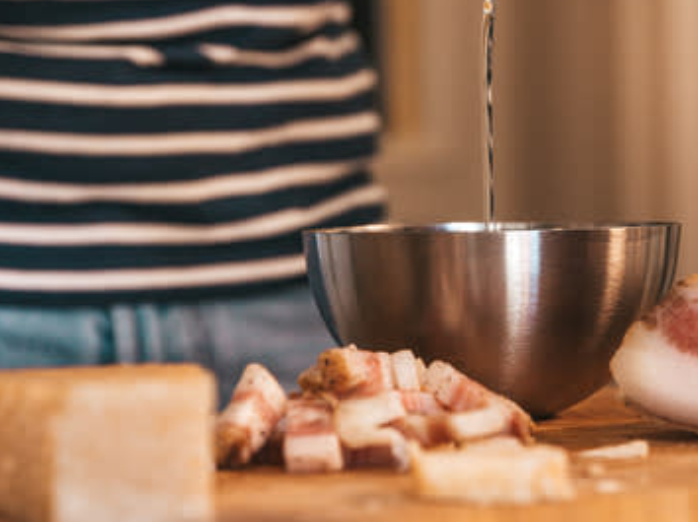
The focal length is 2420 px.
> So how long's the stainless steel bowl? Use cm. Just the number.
13.8
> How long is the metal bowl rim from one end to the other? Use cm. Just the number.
15.3
